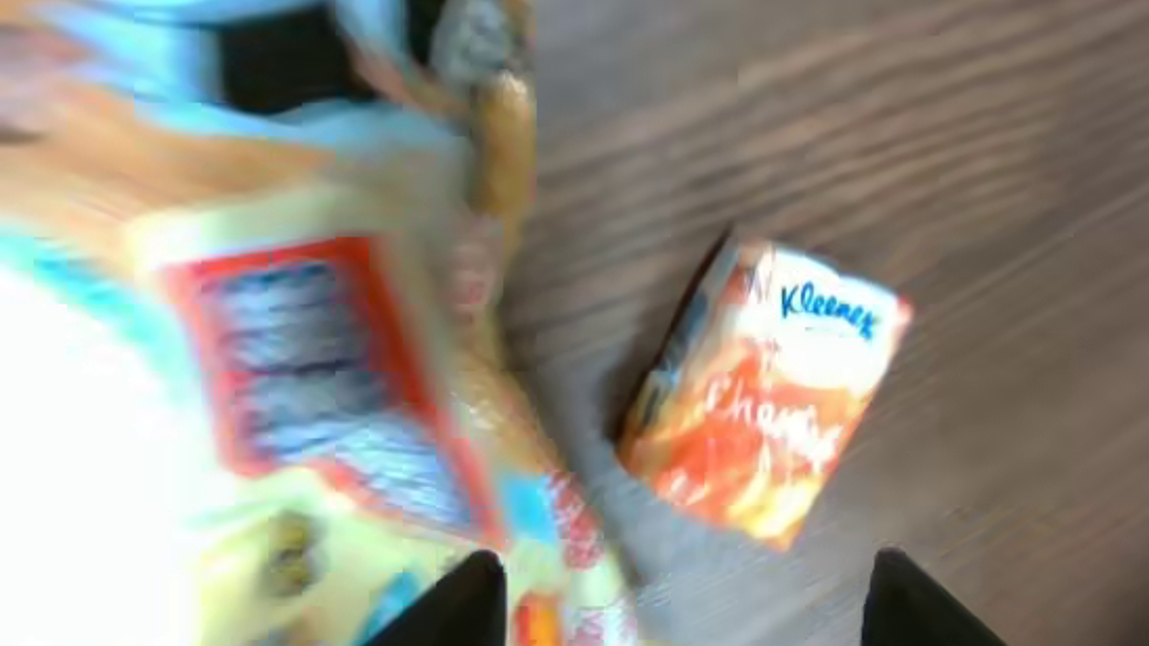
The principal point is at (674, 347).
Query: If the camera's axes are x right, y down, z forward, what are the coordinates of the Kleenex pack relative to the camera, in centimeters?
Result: (2.3, 1.0, 17.0)
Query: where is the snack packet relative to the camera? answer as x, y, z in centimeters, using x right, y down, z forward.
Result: (-6.0, 1.0, 11.4)
